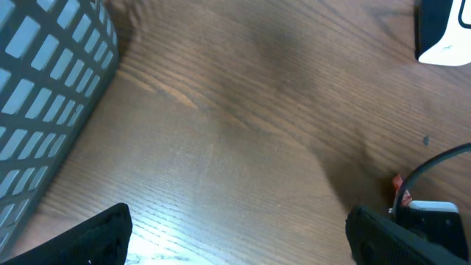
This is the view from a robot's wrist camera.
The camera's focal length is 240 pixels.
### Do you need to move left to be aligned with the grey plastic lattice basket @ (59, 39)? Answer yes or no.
Yes

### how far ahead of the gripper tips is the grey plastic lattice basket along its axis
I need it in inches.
5

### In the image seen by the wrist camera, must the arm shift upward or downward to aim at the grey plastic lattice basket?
up

